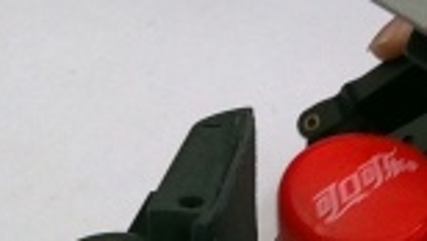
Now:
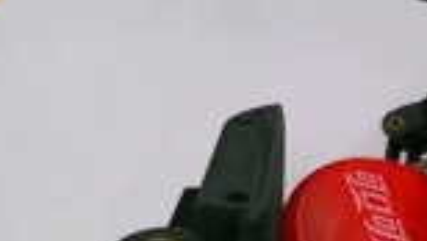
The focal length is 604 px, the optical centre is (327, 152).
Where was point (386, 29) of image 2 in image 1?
[346, 12]
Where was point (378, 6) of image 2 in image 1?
out of view
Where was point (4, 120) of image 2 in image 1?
out of view
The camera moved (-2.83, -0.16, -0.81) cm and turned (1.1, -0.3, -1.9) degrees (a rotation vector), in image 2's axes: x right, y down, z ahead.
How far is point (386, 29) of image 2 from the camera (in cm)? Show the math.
In image 1: (346, 12)
Lens distortion: small
Without the rotation = (346, 12) rotated by (-1.1, 0.3, 1.9) degrees = (353, 25)
Parallax in x = 353 - 386 = -33 px
Pixels from centre = 353 - 327 = 26 px
Depth = (focal length * move right - pixels from centre * move ahead) / parallax = (604 * (-2.83) - 26 * (-0.81)) / (-33) = (-1709.32 - (-21.06)) / (-33) = -1688.26 / (-33) = 51.2 cm
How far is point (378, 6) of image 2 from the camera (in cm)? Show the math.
In image 1: out of view, so can't triangulate
Depth ≈ 54.4 cm
